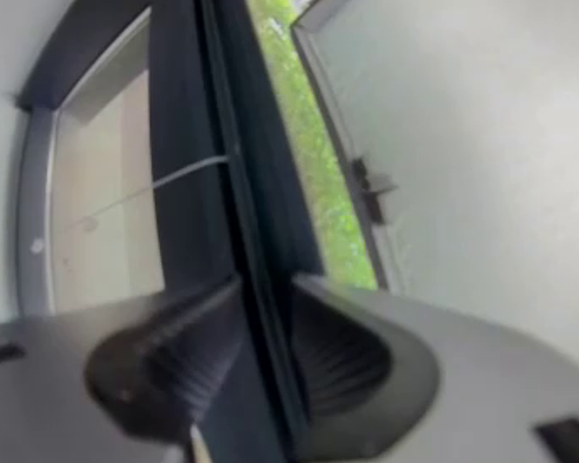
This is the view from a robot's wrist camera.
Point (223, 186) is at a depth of 14.3 centimetres.
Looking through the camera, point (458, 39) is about 27.9 centimetres away.
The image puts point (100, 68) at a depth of 41.6 centimetres.
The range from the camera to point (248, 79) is 13.2 centimetres.
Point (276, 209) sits 13.7 centimetres from the camera.
